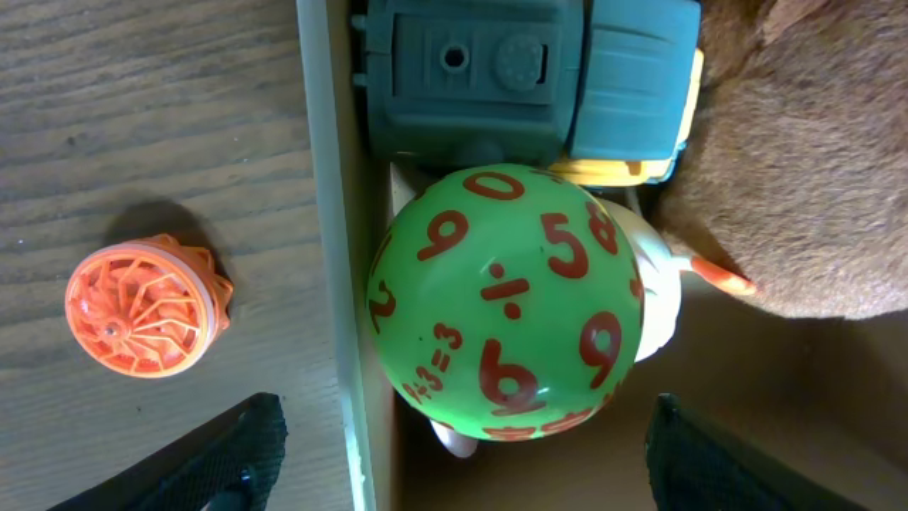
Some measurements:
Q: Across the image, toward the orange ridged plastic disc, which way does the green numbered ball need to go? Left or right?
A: Left
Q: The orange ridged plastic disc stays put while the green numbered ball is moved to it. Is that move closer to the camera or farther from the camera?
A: Farther
